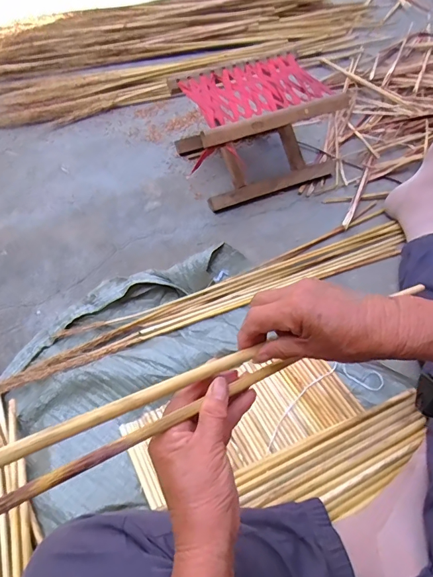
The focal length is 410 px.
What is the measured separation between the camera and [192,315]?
2.303ft

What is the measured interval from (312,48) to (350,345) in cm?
121.2

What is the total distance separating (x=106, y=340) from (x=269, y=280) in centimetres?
29.5

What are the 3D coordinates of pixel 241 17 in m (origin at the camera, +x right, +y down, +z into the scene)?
(0.076, -0.831, 1.272)

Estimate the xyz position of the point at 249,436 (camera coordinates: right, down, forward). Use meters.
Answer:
(0.047, 0.208, 0.582)

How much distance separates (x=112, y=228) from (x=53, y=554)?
22.91 inches

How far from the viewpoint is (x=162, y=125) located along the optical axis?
105.3 cm

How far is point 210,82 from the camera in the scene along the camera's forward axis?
829 millimetres

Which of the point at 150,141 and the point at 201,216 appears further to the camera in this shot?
the point at 150,141

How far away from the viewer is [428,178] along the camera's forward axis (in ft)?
2.531

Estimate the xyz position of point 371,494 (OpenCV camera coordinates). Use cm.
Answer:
(19.2, 25.6, 51.6)

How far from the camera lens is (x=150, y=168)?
3.119 ft

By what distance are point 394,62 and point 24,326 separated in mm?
1188

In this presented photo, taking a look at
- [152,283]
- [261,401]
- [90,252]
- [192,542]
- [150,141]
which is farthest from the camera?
[150,141]

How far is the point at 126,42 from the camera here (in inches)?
48.78

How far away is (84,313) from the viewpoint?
68.5 centimetres

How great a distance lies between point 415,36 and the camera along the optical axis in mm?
1261

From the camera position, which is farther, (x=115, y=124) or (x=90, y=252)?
(x=115, y=124)

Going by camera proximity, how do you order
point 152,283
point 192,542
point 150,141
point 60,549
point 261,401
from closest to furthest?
point 192,542 < point 60,549 < point 261,401 < point 152,283 < point 150,141

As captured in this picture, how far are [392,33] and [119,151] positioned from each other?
0.944 metres

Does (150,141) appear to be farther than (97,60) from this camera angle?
No

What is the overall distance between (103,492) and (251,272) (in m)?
0.409

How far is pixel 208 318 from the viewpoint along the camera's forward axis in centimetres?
70.4
